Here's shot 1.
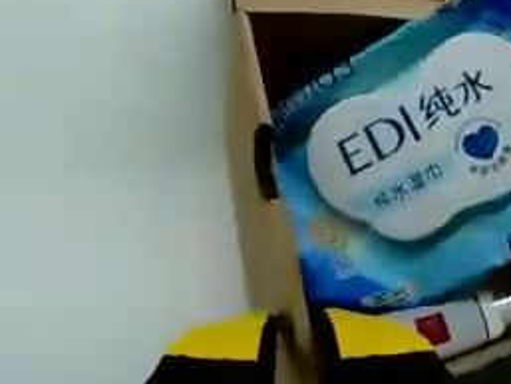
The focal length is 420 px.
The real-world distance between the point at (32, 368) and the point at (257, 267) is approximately 12.0 cm.
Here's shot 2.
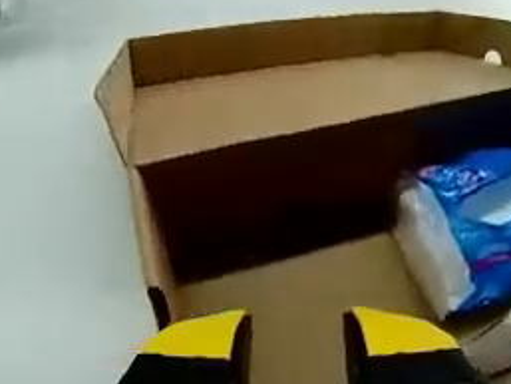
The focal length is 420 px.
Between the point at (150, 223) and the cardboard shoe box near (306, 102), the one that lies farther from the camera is the cardboard shoe box near (306, 102).
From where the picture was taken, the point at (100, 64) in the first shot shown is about 26.1 cm away.
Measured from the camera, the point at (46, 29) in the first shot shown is 27.3 cm away.
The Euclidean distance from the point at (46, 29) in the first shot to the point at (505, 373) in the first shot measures 37.7 cm.
